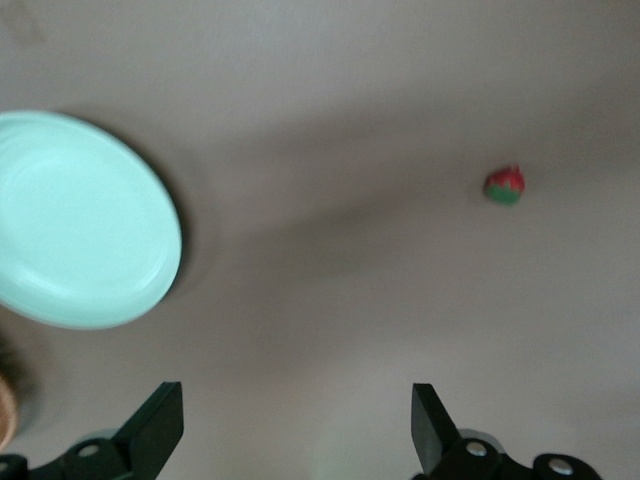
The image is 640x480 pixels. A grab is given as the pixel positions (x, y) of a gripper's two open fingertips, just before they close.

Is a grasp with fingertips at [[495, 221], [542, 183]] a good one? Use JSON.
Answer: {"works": false, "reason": "slips"}

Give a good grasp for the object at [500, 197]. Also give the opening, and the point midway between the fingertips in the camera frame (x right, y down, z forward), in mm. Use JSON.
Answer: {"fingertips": [[484, 207], [521, 157]], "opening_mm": 54, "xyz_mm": [164, -56, 353]}

